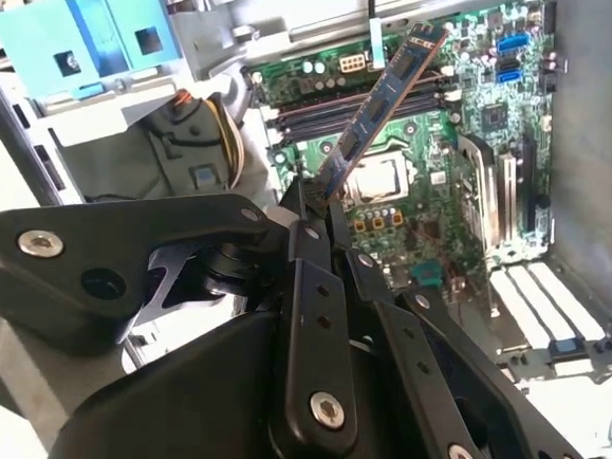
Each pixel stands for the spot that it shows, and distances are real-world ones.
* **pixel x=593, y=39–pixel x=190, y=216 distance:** 12.6 in
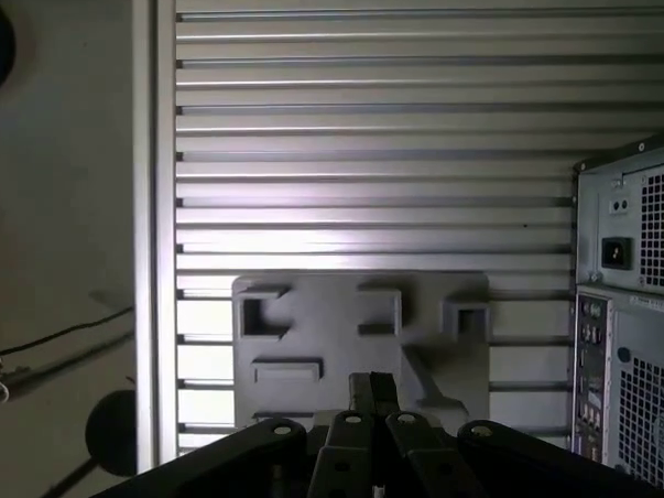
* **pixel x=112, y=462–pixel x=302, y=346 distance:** 44.2 in
